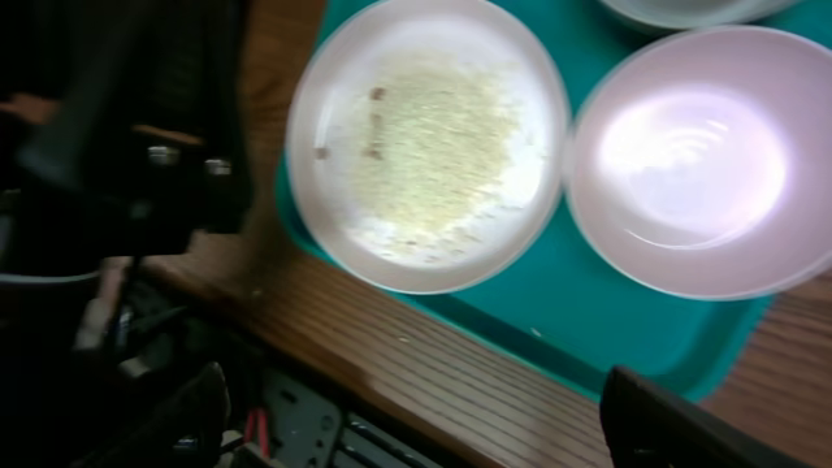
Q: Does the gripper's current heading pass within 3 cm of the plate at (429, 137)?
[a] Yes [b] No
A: a
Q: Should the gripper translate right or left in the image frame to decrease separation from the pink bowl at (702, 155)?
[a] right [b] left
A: a
